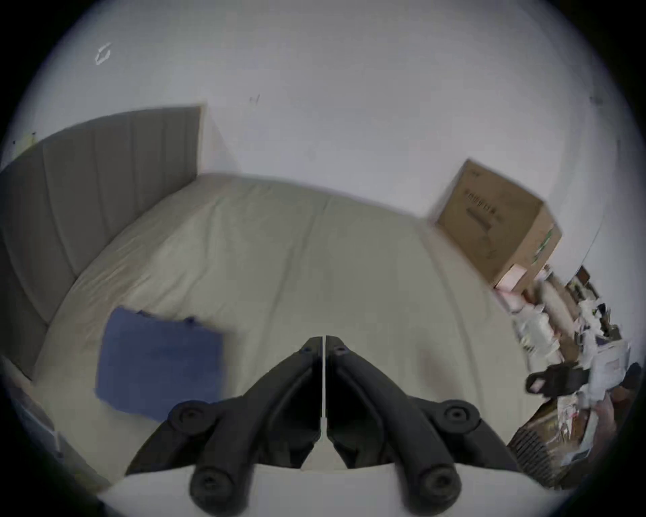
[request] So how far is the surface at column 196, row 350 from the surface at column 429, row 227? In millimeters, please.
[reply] Approximately 1293 millimeters.
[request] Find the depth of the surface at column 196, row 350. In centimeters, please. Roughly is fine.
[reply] Approximately 26 centimeters.
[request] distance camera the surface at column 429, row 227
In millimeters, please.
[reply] Approximately 1105 millimeters.
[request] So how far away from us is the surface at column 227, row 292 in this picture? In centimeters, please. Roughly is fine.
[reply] Approximately 39 centimeters.
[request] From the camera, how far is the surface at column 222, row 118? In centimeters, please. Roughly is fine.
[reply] Approximately 70 centimeters.
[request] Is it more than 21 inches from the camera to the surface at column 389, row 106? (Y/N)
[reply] Y.
